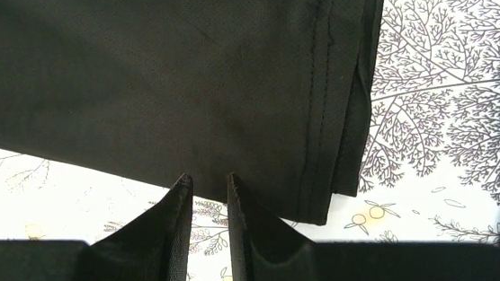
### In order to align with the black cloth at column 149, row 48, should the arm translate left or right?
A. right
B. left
B

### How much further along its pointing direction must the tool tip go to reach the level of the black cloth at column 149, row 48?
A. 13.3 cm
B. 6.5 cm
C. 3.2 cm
B

